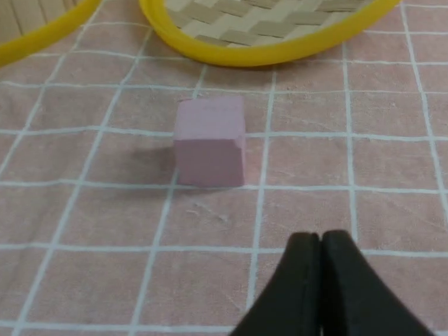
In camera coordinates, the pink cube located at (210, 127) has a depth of 11 inches.
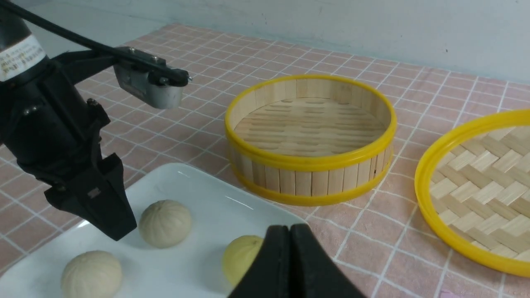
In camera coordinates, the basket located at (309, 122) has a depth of 22 inches.
